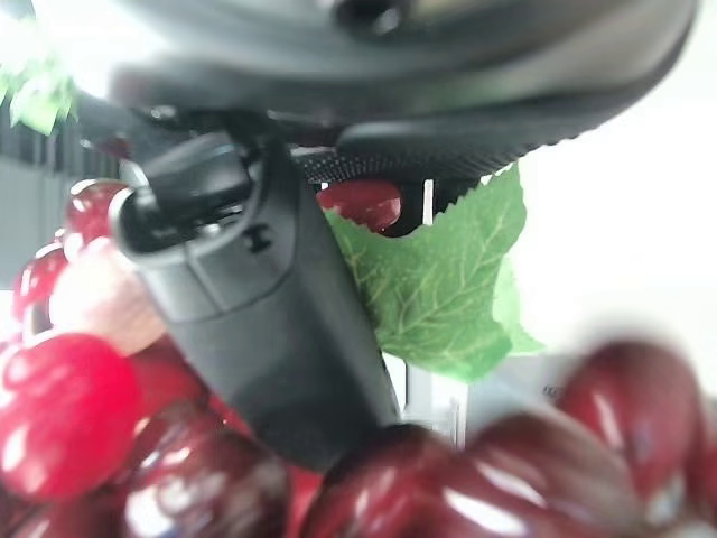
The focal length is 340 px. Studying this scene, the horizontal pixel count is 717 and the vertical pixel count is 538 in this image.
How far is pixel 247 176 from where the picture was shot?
57mm

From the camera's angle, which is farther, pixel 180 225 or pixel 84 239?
pixel 84 239

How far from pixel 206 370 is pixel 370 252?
47 mm

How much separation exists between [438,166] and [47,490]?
0.373 ft

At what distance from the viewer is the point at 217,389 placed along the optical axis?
0.070m

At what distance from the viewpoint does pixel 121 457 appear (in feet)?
0.265

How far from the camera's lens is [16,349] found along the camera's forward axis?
0.081 metres

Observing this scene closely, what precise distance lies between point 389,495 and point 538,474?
0.040 meters

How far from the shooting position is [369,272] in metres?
0.087

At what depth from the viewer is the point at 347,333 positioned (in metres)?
0.069

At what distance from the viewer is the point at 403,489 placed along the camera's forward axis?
74 mm

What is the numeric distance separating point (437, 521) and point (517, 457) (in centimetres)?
3.0

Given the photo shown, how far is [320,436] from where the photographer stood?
77 mm

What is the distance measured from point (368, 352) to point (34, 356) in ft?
0.252

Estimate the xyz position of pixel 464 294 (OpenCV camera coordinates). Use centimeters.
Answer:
(2.9, 0.4, 9.0)

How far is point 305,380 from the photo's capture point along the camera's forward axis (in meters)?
0.069

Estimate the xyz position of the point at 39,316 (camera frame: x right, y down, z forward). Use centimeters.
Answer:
(-8.8, 1.1, 9.2)

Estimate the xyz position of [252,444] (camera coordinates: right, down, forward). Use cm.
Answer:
(-2.3, 3.7, 7.4)

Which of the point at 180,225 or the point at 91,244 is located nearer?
the point at 180,225

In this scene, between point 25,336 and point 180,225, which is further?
point 25,336
